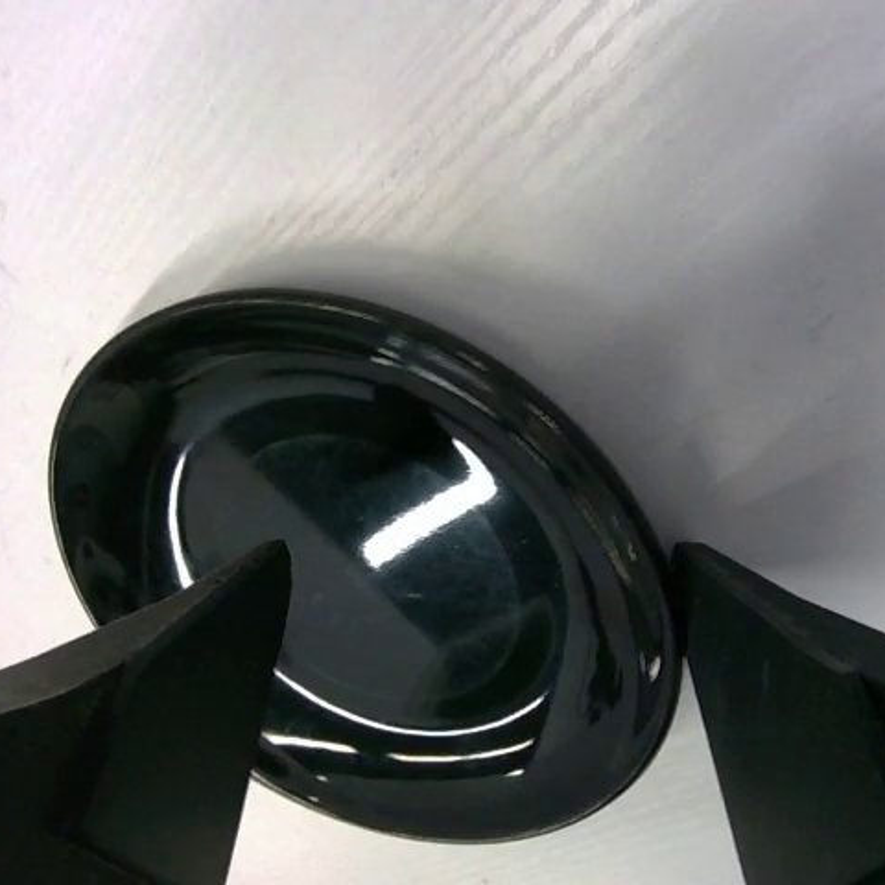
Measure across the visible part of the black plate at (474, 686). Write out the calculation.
True span ~ 13.8 cm
Edges: (131, 328), (616, 791)
Apparent span = sqrt((616 - 131)**2 + (791 - 328)**2) = 671 px
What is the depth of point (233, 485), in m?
0.16
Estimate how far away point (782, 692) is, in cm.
9.7
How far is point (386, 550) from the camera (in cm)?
15.7
